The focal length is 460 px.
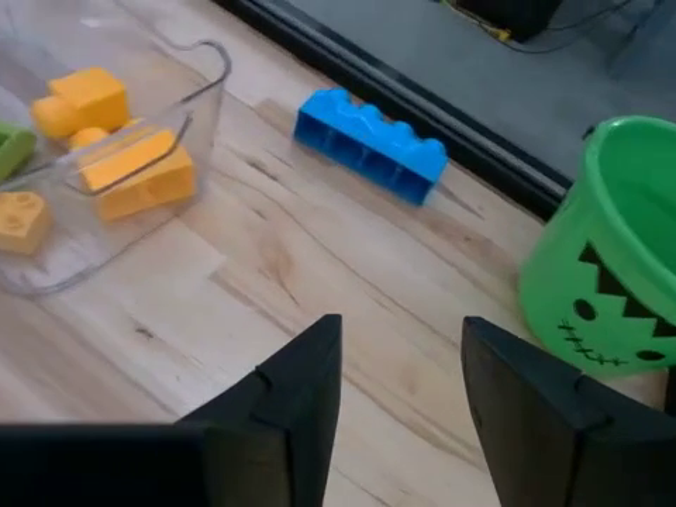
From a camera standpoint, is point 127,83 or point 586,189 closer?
point 586,189

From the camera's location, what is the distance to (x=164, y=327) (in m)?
0.28

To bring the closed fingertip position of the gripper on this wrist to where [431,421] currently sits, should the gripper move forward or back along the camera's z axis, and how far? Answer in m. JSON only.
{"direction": "forward", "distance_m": 0.179}

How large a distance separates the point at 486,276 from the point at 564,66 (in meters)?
2.82

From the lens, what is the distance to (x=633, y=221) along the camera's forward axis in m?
0.36

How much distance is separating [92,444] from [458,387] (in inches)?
11.70

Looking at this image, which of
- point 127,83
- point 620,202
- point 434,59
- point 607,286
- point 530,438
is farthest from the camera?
point 434,59

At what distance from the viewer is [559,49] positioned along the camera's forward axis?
2751 millimetres

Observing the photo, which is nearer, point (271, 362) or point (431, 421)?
point (271, 362)

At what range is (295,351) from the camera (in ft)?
0.28

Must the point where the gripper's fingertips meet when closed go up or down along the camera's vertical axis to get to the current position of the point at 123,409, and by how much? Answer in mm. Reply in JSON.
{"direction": "down", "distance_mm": 65}

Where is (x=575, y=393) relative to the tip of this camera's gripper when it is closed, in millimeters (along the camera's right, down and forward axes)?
(19, 2, -42)

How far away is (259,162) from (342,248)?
0.10 m

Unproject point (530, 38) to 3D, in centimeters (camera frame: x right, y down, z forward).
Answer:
(115.8, -129.4, 269.6)

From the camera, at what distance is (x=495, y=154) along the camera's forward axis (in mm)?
429

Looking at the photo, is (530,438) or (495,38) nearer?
(530,438)

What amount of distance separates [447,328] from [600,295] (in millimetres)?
104

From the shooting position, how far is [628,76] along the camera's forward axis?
2797 mm

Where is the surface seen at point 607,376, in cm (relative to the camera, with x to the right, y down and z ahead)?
(19.7, 9.0, 32.4)

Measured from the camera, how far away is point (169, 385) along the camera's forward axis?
0.27 m

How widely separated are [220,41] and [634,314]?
42.4 centimetres

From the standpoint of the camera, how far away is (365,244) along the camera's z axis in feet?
1.17

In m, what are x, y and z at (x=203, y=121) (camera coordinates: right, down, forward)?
(-0.079, -0.078, 0.276)

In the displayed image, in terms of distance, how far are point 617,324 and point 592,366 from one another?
55 mm

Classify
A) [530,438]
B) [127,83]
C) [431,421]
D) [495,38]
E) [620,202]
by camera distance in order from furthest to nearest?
[495,38] → [127,83] → [620,202] → [431,421] → [530,438]

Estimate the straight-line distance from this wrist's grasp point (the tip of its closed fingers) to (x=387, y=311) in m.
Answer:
0.22

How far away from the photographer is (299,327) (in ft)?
1.00
